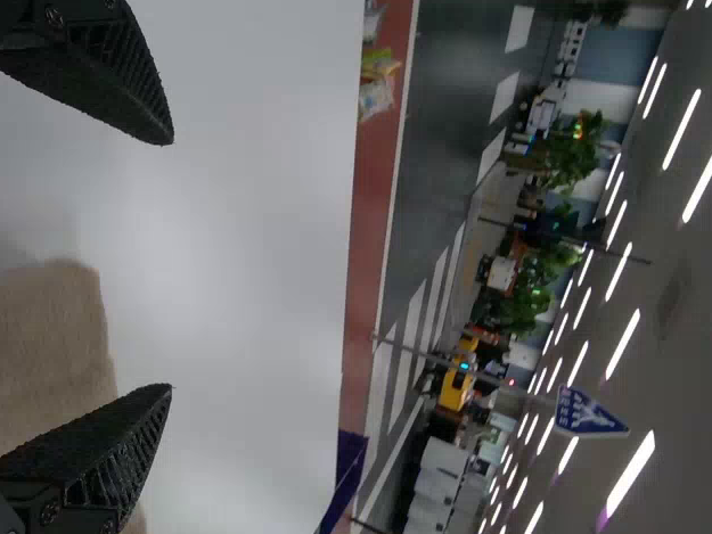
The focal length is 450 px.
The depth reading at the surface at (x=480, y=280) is 9.6 meters.
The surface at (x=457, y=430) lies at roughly 9.1 meters from the camera.
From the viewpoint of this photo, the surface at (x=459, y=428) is 9.2 meters away.
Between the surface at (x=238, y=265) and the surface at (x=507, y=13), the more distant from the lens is the surface at (x=507, y=13).
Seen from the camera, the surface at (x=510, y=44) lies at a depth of 6.0 meters.
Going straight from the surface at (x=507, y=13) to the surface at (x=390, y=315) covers 3.8 meters.
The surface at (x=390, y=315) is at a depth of 4.4 meters.
